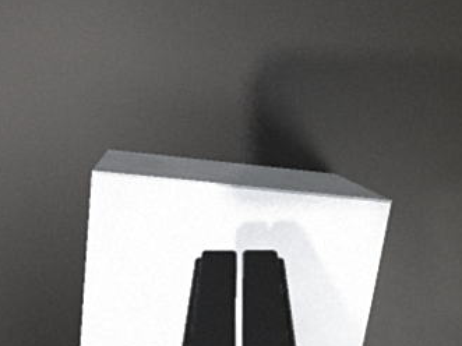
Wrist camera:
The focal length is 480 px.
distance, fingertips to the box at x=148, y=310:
5 cm
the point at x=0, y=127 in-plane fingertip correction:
Left: 8 cm; up: 1 cm
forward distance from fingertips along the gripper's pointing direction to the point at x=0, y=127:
8 cm
